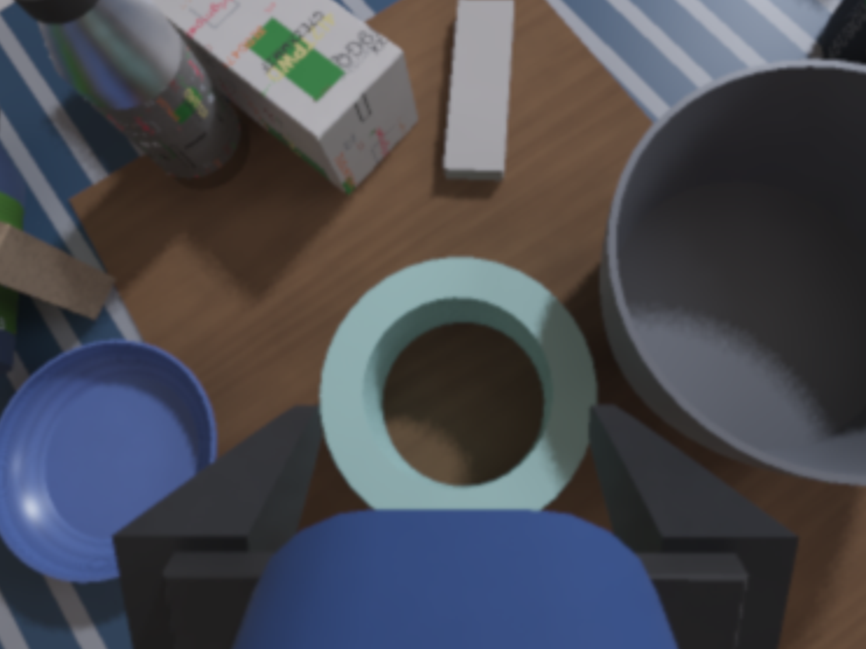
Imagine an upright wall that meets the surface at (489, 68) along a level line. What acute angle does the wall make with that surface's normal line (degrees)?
0 deg.
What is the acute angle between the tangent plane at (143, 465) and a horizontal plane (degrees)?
0 deg.
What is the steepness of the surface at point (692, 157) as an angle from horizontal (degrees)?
81 deg.
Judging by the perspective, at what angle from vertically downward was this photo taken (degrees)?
13 deg.
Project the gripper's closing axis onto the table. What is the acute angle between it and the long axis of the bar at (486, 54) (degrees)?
86 deg.
